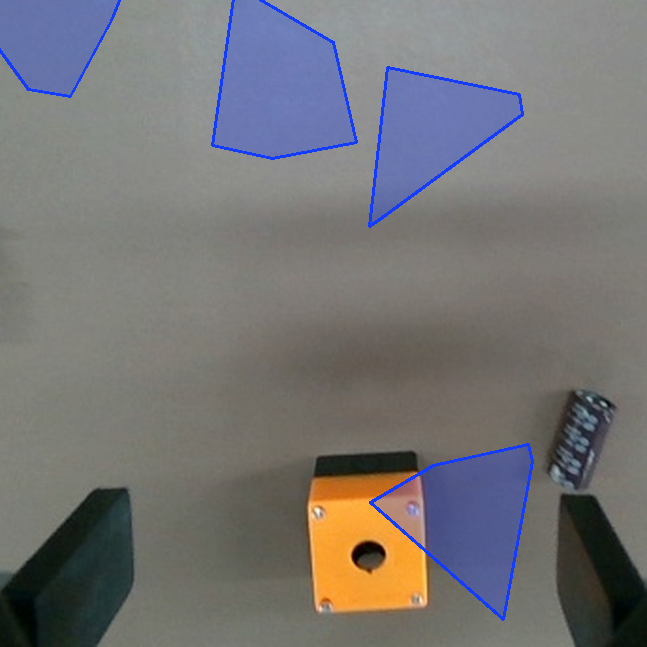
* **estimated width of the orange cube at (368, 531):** 7.3 cm.
